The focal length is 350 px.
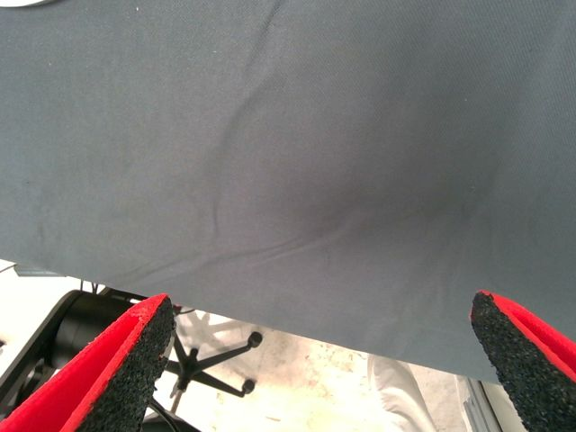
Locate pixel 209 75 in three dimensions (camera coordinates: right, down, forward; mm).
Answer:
(-41, -76, 177)

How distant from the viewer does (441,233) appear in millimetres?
216

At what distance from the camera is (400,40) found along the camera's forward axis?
0.162m

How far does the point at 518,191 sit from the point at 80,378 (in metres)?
0.222

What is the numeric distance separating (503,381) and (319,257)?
0.154 m

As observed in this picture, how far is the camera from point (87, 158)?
8.13 inches

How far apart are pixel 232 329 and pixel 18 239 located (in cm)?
156.8

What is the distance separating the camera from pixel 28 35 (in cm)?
17.3

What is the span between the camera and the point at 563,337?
0.077 meters

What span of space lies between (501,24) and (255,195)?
15.0cm

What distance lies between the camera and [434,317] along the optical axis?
25.4cm

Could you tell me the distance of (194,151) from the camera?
20.0 centimetres

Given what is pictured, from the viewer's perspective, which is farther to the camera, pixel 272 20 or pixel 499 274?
pixel 499 274

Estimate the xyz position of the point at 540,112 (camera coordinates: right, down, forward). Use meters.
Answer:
(0.127, -0.056, 0.174)

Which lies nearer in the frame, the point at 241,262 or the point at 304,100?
the point at 304,100

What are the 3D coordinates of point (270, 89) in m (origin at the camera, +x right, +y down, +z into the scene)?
(-0.010, -0.069, 0.178)

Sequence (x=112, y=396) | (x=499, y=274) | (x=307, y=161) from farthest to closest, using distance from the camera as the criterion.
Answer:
(x=499, y=274) > (x=307, y=161) > (x=112, y=396)

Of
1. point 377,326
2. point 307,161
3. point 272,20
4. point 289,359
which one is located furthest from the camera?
point 289,359

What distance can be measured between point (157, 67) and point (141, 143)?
1.74 inches

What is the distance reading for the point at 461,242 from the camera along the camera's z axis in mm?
219

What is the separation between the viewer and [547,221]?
20.6 centimetres

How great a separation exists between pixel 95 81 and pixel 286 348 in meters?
1.741

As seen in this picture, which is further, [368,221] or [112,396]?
[368,221]
